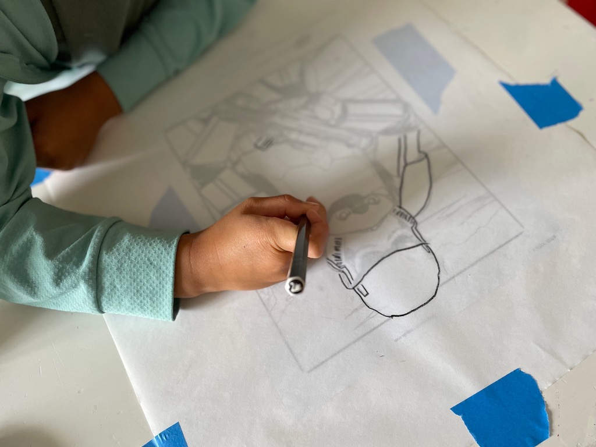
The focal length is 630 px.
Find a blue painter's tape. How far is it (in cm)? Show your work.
Pixel: (417, 63)
Edge pixels: (389, 31), (442, 95)
Apparent size = sqrt((442 - 389)^2 + (95 - 31)^2) = 83 px
Physical size ≈ 7.0 cm
Distance = focal length * physical size / apparent size = 630 * 7.0 / 83 = 53.1 cm
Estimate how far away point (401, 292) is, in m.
0.44
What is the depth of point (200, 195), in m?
0.50
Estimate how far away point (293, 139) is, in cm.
51.3
